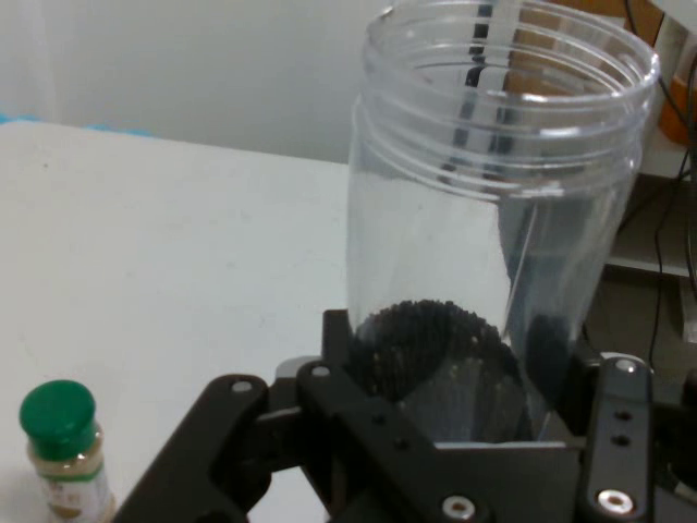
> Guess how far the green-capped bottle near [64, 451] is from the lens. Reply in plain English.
The green-capped bottle near [64, 451] lies at roughly 34 cm from the camera.
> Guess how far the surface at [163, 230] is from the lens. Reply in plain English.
The surface at [163, 230] lies at roughly 66 cm from the camera.
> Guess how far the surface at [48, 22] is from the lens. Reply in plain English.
The surface at [48, 22] lies at roughly 102 cm from the camera.
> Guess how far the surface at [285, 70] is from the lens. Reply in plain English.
The surface at [285, 70] lies at roughly 103 cm from the camera.
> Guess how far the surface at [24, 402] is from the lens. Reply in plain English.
The surface at [24, 402] lies at roughly 34 cm from the camera.
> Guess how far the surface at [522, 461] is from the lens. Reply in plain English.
The surface at [522, 461] lies at roughly 11 cm from the camera.
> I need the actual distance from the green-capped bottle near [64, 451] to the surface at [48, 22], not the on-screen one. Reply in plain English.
The straight-line distance between the green-capped bottle near [64, 451] and the surface at [48, 22] is 88 cm.
